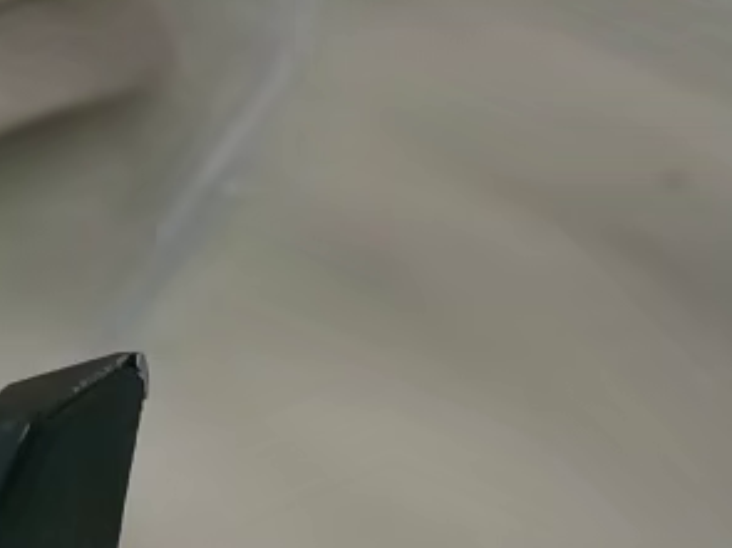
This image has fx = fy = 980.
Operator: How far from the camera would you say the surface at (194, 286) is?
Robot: Roughly 23.5cm.
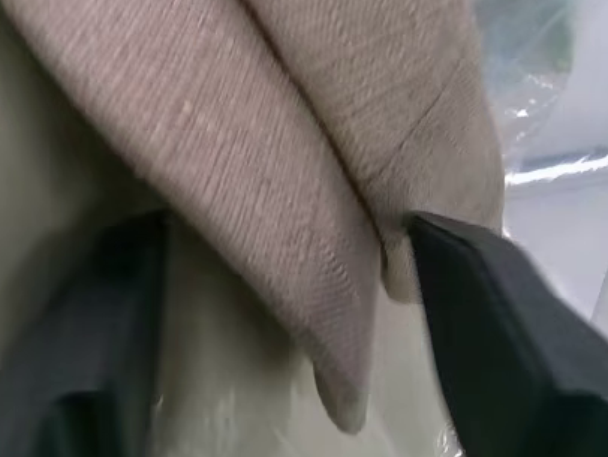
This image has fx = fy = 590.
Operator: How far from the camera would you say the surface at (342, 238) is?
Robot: Roughly 9.5cm.
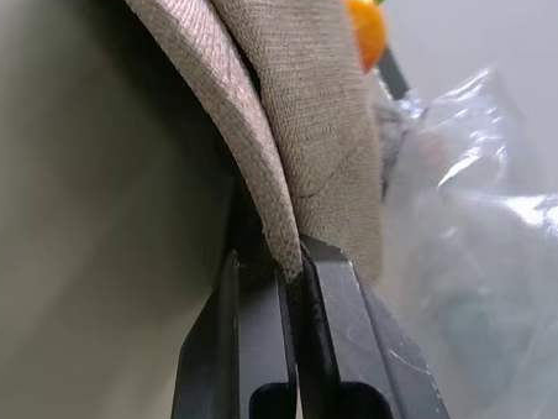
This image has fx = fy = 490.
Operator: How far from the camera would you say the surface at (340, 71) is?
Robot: Roughly 12.7cm.
